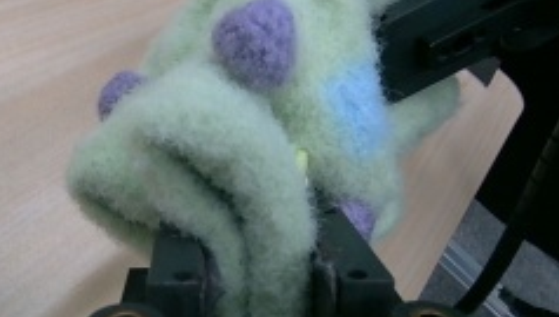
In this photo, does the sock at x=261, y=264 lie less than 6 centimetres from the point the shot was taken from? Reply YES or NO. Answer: NO
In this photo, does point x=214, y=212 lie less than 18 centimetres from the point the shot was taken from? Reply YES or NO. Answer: YES
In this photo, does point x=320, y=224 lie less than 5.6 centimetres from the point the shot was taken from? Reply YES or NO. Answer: NO
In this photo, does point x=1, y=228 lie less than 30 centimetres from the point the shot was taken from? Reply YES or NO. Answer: YES
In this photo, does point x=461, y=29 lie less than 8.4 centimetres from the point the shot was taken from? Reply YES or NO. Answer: NO
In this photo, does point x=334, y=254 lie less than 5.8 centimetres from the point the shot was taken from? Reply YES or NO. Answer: NO
